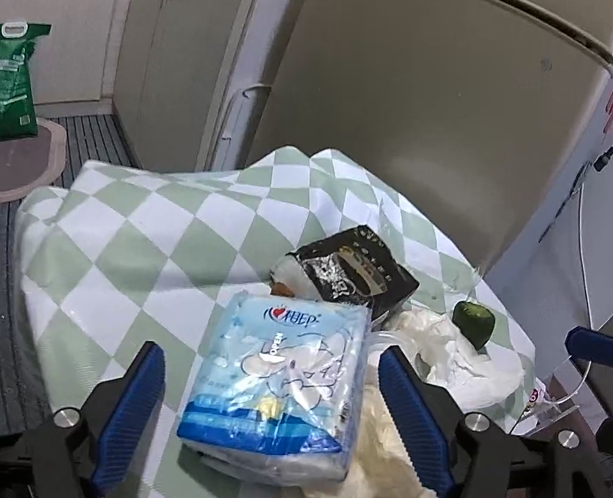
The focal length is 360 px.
Prompt: Would you say the point at x=29, y=273 sits under 76 millimetres away from the camera?
Response: No

Prompt: Would you say the point at x=120, y=405 sits under 200 millimetres away from the camera?
Response: Yes

Prompt: Would you say the point at x=392, y=322 sits under 99 millimetres away from the camera?
Response: No

Prompt: Would you say the point at x=23, y=19 sits under 400 millimetres away from the camera?
Response: No

Prompt: Would you say the point at x=400, y=274 sits under 400 millimetres away from the camera?
Response: Yes

Prompt: Would you say the point at x=234, y=372 sits under 50 millimetres away from the camera?
Response: No

Prompt: Estimate the distance that separates the point at x=23, y=19 and the point at x=166, y=31. Give it in mm.
Response: 666 millimetres

